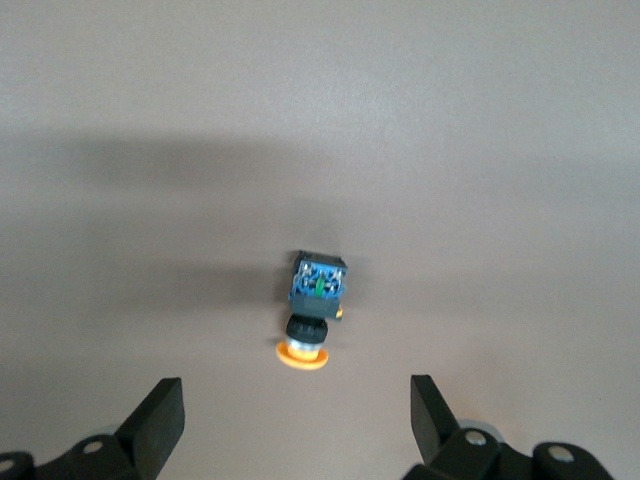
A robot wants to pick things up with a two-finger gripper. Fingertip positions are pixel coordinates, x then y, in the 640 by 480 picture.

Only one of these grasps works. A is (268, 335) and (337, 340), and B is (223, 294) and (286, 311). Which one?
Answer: A

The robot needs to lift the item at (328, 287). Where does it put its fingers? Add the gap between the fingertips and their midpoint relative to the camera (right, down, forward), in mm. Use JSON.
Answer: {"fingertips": [[271, 299], [346, 312]], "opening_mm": 57, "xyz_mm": [-9, 47, 283]}

